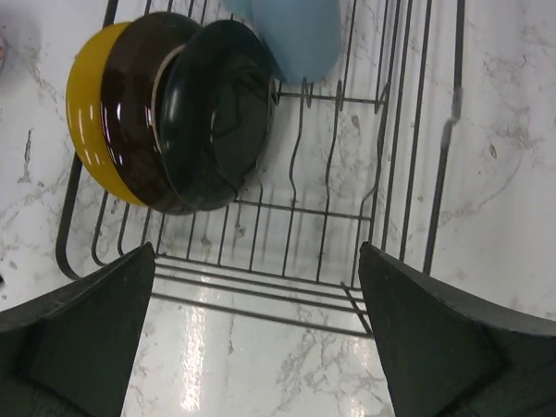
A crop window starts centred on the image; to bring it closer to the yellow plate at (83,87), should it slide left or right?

left

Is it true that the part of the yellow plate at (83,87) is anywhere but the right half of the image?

yes

